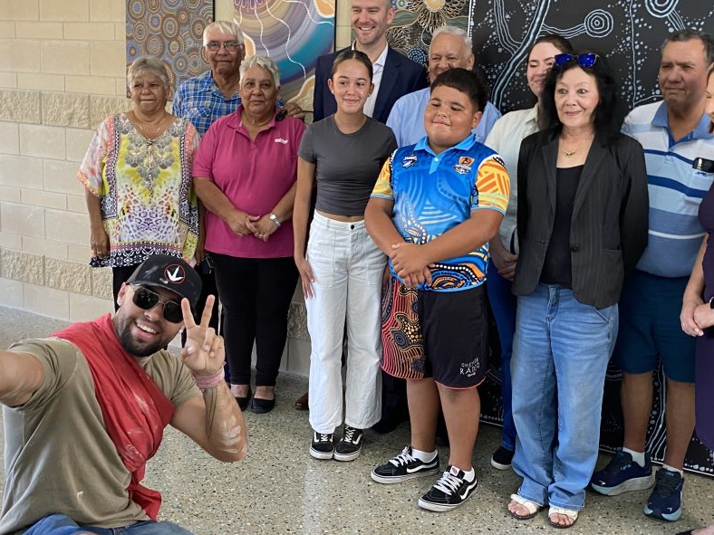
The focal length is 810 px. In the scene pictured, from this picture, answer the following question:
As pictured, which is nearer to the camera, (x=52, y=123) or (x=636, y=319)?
(x=636, y=319)

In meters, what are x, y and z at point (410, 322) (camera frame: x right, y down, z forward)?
(0.20, 0.21, 3.02)

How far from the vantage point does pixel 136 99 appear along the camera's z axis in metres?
3.75

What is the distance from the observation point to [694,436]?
333 cm

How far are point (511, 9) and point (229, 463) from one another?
2279 millimetres

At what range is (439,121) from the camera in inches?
113

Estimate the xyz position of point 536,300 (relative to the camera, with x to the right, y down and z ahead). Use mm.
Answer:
(649, 117, 2900)

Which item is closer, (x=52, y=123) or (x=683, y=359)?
(x=683, y=359)

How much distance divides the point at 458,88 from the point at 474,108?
0.31ft

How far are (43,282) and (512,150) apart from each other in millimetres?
3434

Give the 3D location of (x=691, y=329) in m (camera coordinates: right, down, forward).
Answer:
(1.09, 0.20, 2.61)

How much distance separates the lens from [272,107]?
3.73 metres

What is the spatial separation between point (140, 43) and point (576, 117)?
9.27ft

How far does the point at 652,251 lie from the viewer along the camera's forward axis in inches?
114

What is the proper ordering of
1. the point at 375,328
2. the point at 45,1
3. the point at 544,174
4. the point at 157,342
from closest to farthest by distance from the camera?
the point at 157,342
the point at 544,174
the point at 375,328
the point at 45,1

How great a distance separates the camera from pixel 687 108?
2.88m

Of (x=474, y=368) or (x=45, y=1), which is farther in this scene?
(x=45, y=1)

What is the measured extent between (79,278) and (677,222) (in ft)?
12.0

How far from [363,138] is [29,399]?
5.94ft

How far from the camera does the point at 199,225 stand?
3.97 meters

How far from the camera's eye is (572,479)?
2.96 metres

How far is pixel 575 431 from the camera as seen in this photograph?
2.90 metres

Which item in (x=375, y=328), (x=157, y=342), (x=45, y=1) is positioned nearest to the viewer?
(x=157, y=342)
